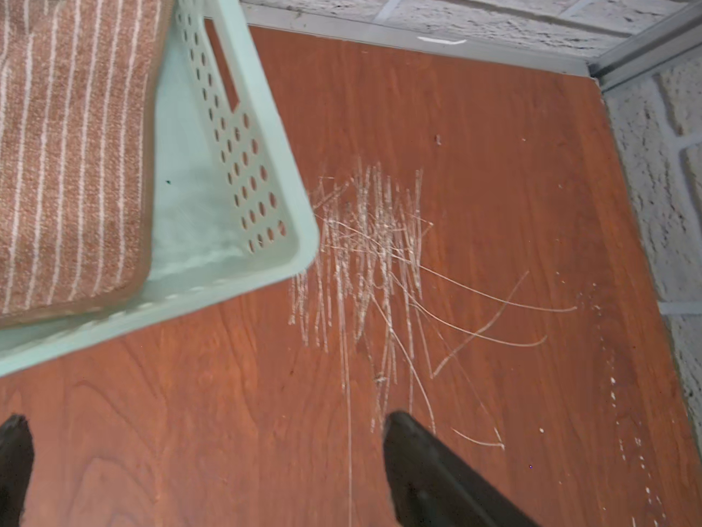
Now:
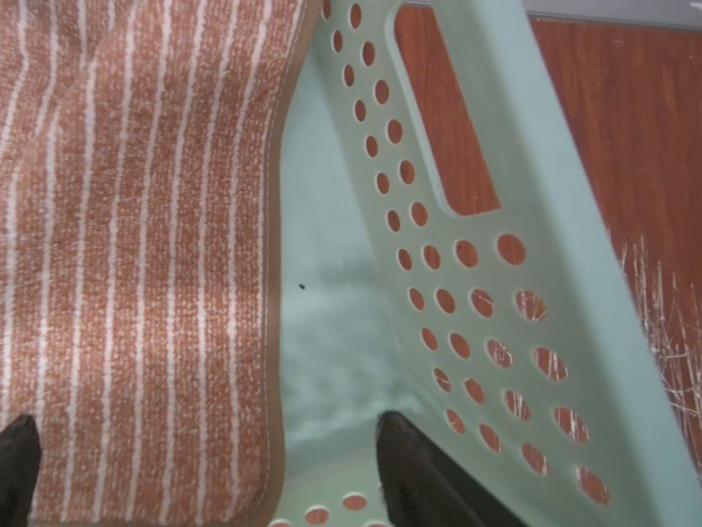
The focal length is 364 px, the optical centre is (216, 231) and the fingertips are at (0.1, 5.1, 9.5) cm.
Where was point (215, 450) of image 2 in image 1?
[107, 271]
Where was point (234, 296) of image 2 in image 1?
[123, 183]
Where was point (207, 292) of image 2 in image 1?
[105, 181]
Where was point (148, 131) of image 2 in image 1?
[67, 79]
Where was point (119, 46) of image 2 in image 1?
[48, 26]
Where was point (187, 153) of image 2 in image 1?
[93, 97]
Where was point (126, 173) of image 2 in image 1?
[52, 104]
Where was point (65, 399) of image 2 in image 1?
[8, 243]
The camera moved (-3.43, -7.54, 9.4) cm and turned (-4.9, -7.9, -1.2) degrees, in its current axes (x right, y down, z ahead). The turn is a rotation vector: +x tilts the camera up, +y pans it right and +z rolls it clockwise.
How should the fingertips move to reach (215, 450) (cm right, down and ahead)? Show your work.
Match in image 1: (107, 271)
Lens distortion: small
Corrected for the turn = (107, 271) rotated by (4.9, 7.9, 1.2) degrees = (160, 237)
Parallax in y = 237 - 450 = -213 px
Pixels from centre = 237 - 231 = 6 px
Depth = (focal length × move down - pixels from centre × move ahead) / parallax = (364 × (-7.54) - 6 × 9.4) / (-213) = (-2744.56 - 56.4) / (-213) = -2800.96 / (-213) = 13.2 cm
Right of the camera ≈ 0.0 cm
Down from the camera ≈ 7.5 cm
Offset = (right, down, depth) - fingertips = (0.0, 7.5, 13.2) - (0.1, 5.1, 9.5) = (-0.1, 2.4, 3.7) cm
If I closed now, would that point be between the fingertips? no
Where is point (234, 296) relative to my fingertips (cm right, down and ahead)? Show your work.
Match in image 1: (123, 183)
Lens distortion: small
Corrected for the turn = (123, 183) rotated by (4.9, 7.9, 1.2) degrees = (175, 151)
Parallax in y = 151 - 296 = -145 px
Pixels from centre = 151 - 231 = -80 px
Depth = (focal length × move down - pixels from centre × move ahead) / parallax = (364 × (-7.54) - (-80) × 9.4) / (-145) = (-2744.56 - (-752)) / (-145) = -1992.56 / (-145) = 13.7 cm
Right of the camera = (x - centre x) × depth / focal length = (234 - 216) × 13.7 / 364 = 0.7 cm
Down from the camera = (y - centre y) × depth / focal length = (296 - 231) × 13.7 / 364 = 2.4 cm
Offset = (right, down, depth) - fingertips = (0.7, 2.4, 13.7) - (0.1, 5.1, 9.5) = (0.6, -2.7, 4.2) cm
If I closed now, would that point be between the fingertips? no
